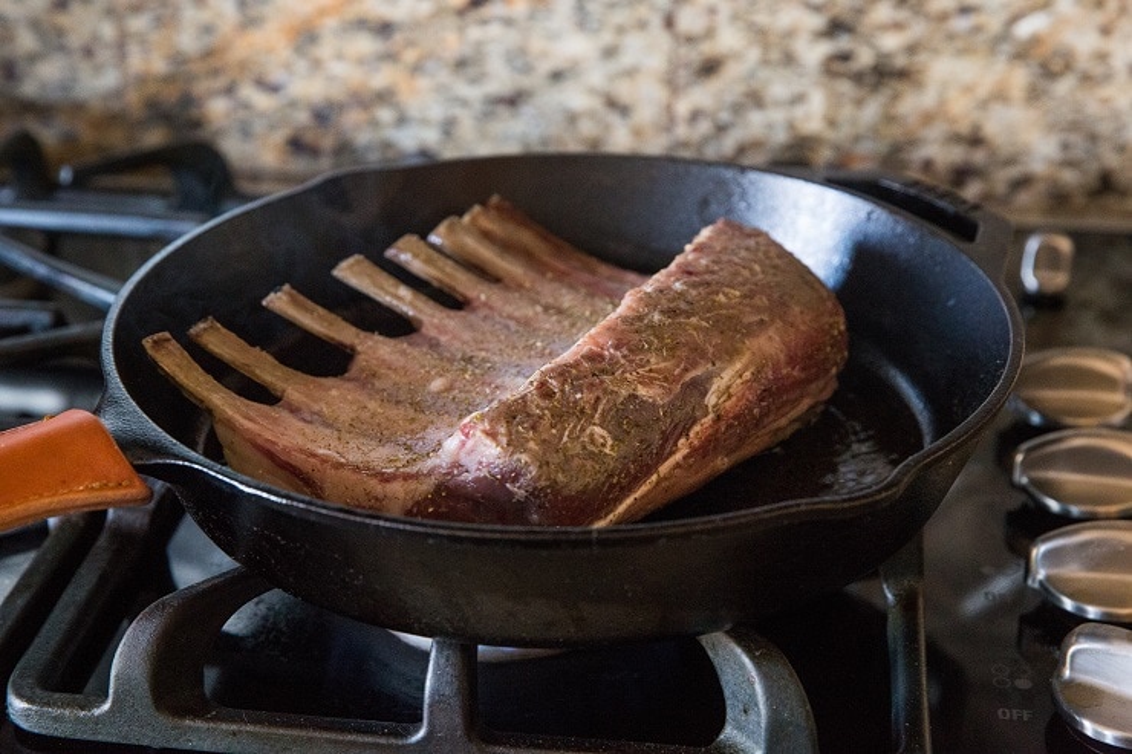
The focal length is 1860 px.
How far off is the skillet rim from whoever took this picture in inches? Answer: 23.1 inches
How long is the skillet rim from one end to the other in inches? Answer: 11.8 inches
